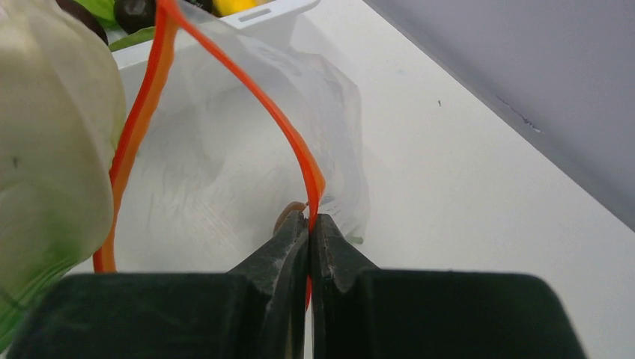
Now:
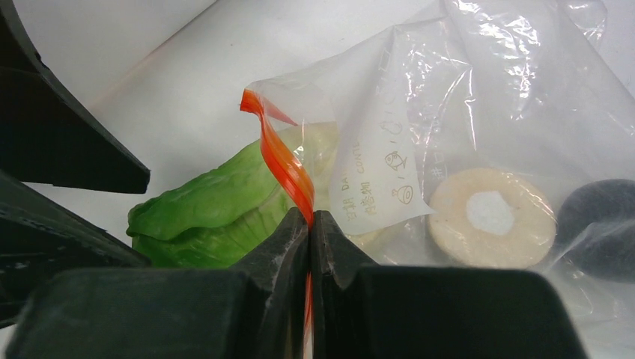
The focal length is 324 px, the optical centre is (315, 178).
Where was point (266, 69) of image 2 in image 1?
[264, 143]
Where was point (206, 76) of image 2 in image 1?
[220, 136]
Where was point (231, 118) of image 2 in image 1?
[234, 171]
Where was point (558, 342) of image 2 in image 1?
on the gripper
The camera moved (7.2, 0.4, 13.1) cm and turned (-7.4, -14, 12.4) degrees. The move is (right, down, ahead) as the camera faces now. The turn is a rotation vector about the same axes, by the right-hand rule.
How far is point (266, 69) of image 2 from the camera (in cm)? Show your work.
In image 1: (264, 143)
Lens distortion: small
With the camera's turn undone = (264, 143) rotated by (7.4, 14, -12.4) degrees = (332, 104)
Disparity in x = 332 − 266 = 66 px
Pixels from centre = 332 − 315 = 17 px
Depth = (focal length × move right − pixels from centre × move ahead) ÷ disparity = (324 × 7.2 − 17 × 13.1) ÷ 66 = (2332.8 − 222.7) ÷ 66 = 2110.1 ÷ 66 = 32.0 cm
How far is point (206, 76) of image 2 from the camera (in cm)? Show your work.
In image 1: (220, 136)
Lens distortion: small
With the camera's turn undone = (220, 136) rotated by (7.4, 14, -12.4) degrees = (289, 108)
Disparity in x = 289 − 206 = 83 px
Pixels from centre = 289 − 315 = -26 px
Depth = (focal length × move right − pixels from centre × move ahead) ÷ disparity = (324 × 7.2 − (-26) × 13.1) ÷ 83 = (2332.8 − (-340.6)) ÷ 83 = 2673.4 ÷ 83 = 32.2 cm
